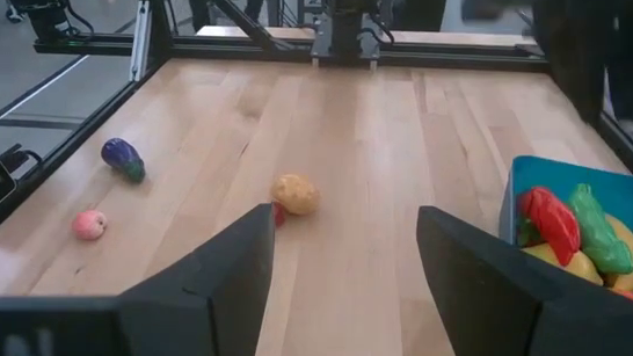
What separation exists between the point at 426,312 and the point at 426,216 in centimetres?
25.1

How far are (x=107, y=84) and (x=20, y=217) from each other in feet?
8.250

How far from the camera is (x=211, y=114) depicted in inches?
22.42

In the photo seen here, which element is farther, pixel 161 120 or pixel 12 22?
pixel 12 22

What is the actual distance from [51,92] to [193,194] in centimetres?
268.9

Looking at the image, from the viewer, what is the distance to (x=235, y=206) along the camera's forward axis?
417mm

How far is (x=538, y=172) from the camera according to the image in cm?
37.7

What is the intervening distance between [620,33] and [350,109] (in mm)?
365

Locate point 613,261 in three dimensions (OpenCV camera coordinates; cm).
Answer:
(23.7, 6.7, 30.3)

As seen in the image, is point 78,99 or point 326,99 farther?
point 78,99

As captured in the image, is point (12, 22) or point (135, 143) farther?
point (12, 22)

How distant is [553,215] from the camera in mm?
316

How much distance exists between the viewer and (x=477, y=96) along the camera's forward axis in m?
0.611

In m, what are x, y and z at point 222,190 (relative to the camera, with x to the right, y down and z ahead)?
(-0.111, 0.015, 0.437)

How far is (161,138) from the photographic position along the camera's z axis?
1.707ft

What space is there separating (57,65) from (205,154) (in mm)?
3107

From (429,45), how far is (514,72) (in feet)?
0.527

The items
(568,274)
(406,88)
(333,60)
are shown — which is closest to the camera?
(568,274)

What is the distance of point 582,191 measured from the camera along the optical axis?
35.5 centimetres

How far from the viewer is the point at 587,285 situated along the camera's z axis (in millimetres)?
64

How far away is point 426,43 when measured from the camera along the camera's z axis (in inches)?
29.00

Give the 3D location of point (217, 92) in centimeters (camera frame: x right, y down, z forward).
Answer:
(-16.9, -14.6, 62.7)

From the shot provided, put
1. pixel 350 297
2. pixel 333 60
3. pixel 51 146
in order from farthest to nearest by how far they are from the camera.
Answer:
pixel 333 60 > pixel 51 146 > pixel 350 297
